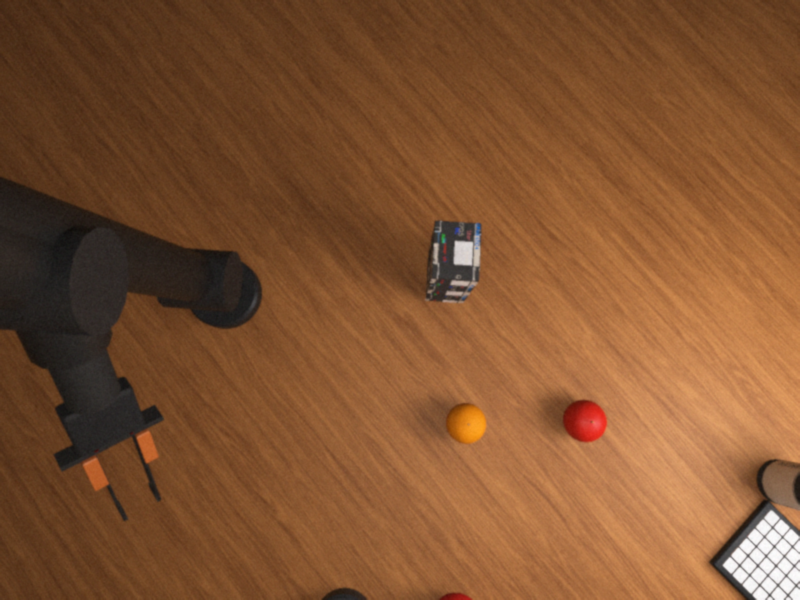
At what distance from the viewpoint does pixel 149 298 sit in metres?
0.914

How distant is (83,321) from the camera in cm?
42.0

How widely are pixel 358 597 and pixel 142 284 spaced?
0.547 m

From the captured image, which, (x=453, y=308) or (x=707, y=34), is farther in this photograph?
(x=707, y=34)

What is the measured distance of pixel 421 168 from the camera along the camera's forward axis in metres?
0.949

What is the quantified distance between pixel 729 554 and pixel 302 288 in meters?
0.764

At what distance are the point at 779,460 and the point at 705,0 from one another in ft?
2.587

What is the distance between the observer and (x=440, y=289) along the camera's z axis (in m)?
0.806

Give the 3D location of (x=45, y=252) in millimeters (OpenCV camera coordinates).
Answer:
(-248, -33, 394)

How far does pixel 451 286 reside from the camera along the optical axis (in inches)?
30.65

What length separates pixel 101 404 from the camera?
0.511 m

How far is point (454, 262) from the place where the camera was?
0.730 metres

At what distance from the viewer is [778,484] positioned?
813 millimetres

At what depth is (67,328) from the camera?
42.0cm

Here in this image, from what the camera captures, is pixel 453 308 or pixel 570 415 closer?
pixel 570 415

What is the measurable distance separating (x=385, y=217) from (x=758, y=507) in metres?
0.730

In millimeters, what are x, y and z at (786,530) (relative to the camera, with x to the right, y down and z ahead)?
(576, 343, 840)

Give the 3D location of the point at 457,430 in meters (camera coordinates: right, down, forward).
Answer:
(0.085, 0.192, 0.830)

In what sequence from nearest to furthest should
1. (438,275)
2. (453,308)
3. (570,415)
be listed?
(438,275) < (570,415) < (453,308)

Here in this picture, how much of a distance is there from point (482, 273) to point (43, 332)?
2.097 ft

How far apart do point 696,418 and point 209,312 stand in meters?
0.778

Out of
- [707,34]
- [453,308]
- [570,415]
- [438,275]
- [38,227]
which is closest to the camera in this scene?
[38,227]
